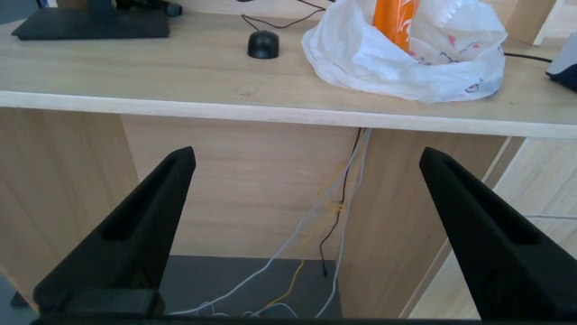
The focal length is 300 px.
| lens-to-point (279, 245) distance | 120 centimetres |
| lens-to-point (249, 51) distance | 47 centimetres |
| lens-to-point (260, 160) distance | 95 centimetres |
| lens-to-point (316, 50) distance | 42 centimetres |
